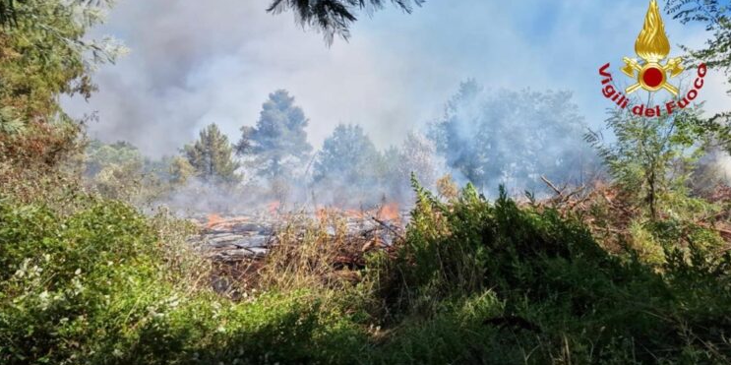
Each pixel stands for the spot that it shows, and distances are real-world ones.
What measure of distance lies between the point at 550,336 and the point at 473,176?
24.2 m

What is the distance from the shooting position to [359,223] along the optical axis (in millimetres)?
6523

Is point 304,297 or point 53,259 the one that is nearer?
point 53,259

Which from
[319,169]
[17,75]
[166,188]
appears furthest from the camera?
[319,169]

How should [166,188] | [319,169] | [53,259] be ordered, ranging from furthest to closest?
1. [319,169]
2. [166,188]
3. [53,259]

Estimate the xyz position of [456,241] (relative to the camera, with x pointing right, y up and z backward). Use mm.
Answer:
(874, -563, -4122)

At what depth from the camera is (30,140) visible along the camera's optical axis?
881cm

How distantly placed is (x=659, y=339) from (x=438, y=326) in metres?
1.16

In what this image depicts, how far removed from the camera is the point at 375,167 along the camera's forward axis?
104 feet

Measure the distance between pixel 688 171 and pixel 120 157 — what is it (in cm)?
5389

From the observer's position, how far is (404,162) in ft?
117

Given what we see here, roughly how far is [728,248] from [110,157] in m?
54.3

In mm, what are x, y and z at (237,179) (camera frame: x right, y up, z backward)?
(-11368, 266, -38396)

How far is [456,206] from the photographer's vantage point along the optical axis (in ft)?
15.3

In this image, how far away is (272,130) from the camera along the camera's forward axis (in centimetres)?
4674

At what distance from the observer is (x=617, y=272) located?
320 cm

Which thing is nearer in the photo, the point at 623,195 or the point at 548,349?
the point at 548,349

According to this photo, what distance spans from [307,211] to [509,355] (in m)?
3.93

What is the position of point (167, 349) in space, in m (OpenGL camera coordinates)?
(-1.09, -0.92, -2.38)

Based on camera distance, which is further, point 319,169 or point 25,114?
point 319,169

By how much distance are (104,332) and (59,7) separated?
6.88 meters

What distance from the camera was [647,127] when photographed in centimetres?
596

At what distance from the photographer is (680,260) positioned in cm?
228
